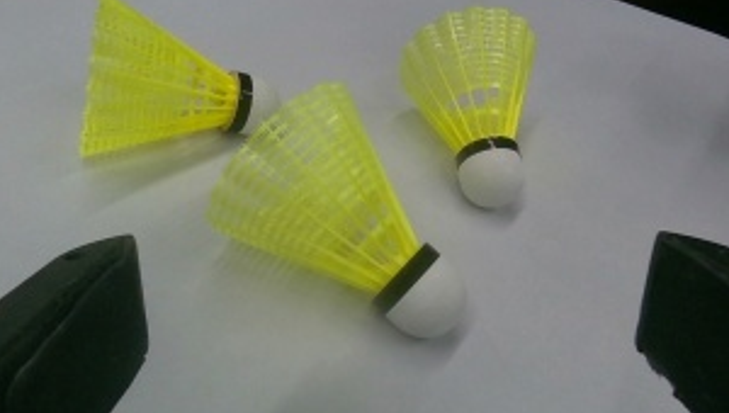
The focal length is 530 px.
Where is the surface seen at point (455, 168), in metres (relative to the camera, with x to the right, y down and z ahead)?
(0.042, -0.017, 0.246)

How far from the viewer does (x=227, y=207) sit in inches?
6.13

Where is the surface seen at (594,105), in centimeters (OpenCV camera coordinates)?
(13.4, -5.9, 31.6)

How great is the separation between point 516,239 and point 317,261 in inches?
3.64

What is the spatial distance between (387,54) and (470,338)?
202 mm

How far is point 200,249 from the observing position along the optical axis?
0.18 m

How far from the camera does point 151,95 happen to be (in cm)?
19.2

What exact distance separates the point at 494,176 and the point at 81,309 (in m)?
0.17

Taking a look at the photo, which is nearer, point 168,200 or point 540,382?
point 540,382

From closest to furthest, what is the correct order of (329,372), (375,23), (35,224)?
(329,372), (35,224), (375,23)

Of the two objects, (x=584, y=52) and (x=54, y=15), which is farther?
(x=584, y=52)

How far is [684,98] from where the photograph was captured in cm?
34.4

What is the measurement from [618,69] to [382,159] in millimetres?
212

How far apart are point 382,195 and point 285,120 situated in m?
0.04

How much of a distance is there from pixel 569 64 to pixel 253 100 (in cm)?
23.2

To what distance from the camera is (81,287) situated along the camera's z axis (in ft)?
0.21

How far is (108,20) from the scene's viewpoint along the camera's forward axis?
18.4 cm

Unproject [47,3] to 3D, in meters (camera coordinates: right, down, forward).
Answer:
(-0.186, -0.119, 0.299)

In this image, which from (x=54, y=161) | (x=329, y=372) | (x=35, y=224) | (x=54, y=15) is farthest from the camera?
(x=54, y=15)

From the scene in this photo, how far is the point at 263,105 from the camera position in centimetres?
22.4

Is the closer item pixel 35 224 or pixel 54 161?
pixel 35 224

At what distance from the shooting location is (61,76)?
0.25m

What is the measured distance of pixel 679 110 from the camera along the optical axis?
330 mm
